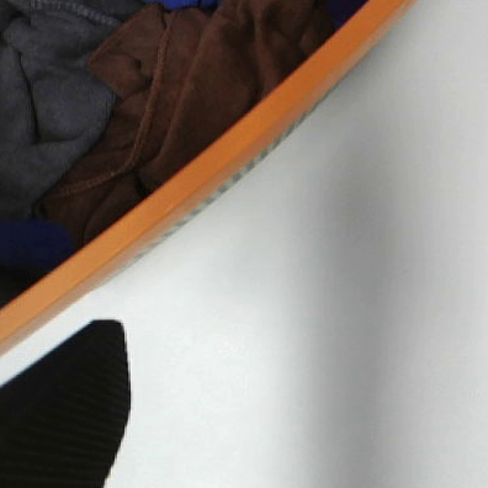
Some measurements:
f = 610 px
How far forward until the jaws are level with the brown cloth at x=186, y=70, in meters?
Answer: 0.23 meters.
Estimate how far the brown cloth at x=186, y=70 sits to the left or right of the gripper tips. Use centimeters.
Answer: Left: 7 centimeters.
